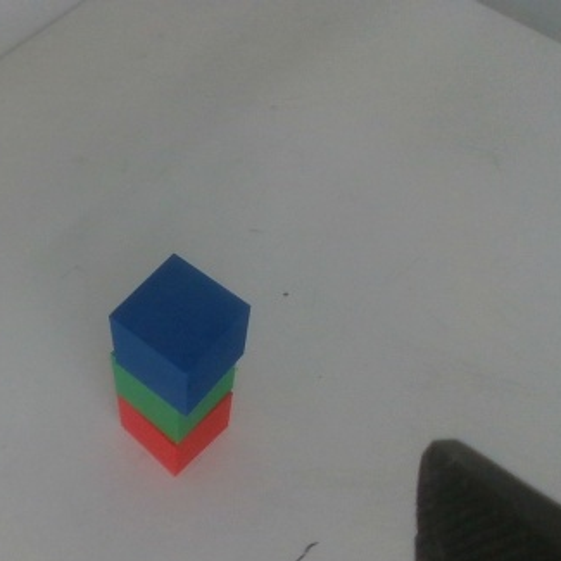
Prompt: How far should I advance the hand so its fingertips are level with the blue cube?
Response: 25.0 centimetres

